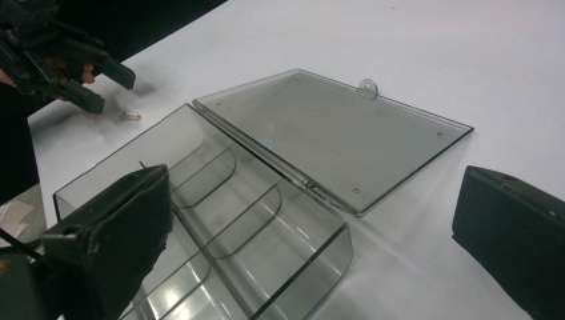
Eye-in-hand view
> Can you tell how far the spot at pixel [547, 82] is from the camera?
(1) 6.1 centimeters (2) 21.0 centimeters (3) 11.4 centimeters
2
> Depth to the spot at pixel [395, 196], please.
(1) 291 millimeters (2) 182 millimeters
2
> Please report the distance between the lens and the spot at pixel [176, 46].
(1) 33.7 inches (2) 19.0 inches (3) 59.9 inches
2
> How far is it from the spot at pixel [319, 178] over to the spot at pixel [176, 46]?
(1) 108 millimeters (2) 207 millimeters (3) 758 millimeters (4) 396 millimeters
4
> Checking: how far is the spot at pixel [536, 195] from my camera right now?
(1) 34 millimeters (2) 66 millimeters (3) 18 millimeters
2
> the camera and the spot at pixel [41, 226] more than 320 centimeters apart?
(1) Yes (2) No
2
